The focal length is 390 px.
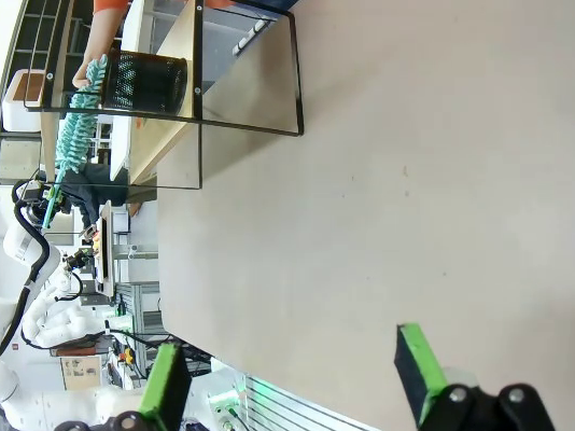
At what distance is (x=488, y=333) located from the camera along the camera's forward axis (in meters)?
0.295

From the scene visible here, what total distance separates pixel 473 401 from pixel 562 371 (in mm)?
234

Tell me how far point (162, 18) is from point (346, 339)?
2340 millimetres

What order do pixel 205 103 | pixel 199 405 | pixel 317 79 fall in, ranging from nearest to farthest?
pixel 317 79
pixel 205 103
pixel 199 405

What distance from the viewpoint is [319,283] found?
0.498 meters

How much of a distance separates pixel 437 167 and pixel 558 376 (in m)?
0.218

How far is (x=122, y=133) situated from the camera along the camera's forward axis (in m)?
2.010

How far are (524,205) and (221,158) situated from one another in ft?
1.972

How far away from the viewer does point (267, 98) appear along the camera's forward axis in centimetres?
61.7

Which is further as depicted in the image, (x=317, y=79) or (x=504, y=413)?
(x=317, y=79)

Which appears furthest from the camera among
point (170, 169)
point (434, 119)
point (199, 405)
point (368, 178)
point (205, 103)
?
point (170, 169)

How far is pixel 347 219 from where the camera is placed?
0.456m

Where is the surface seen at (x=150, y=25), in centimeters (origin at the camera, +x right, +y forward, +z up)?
(-84.3, 209.8, 118.2)

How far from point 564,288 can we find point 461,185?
131 millimetres

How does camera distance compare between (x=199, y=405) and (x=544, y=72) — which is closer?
(x=544, y=72)

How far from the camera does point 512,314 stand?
0.278m

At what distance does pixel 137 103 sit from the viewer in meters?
0.465

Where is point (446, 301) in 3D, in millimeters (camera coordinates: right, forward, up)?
(149, 336, -79)

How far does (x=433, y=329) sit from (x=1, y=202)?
647.4 cm

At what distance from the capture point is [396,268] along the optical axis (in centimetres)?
39.0

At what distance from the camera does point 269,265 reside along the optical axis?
60.3cm

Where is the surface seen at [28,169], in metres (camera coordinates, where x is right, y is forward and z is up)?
(-4.193, 5.279, 0.766)

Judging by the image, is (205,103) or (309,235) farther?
(205,103)
